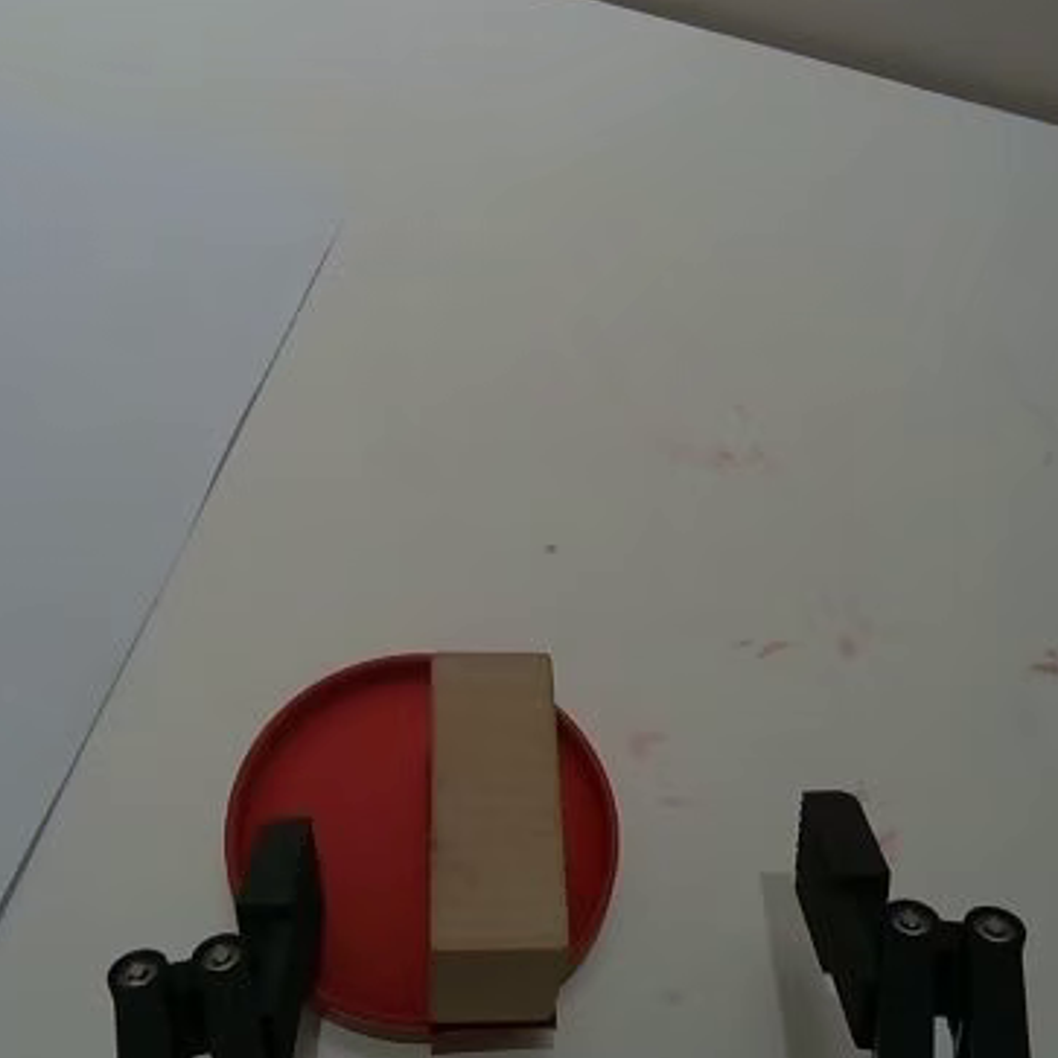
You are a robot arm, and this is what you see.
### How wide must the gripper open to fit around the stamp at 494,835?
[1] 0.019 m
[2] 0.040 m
[1] 0.019 m

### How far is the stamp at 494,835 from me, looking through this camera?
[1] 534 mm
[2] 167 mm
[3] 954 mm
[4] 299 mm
[2] 167 mm

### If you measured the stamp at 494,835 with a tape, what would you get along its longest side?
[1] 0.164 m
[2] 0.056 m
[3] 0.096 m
[2] 0.056 m

